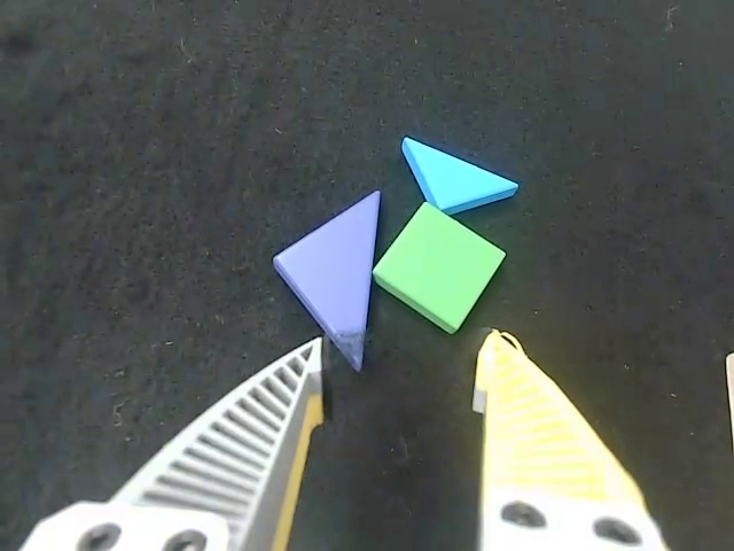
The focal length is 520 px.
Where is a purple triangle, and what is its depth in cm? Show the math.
Location: (334, 270)
Endpoints: (276, 271), (371, 281)
Size in the image = sqrt((371 - 276)**2 + (281 - 271)**2) = 96 px
Actual size ~ 3.2 cm
Depth = focal length * actual size / size in the image = 520 * 3.2 / 96 = 17.3 cm
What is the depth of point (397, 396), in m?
0.172
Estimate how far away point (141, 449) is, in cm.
16.0
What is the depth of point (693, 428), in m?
0.175
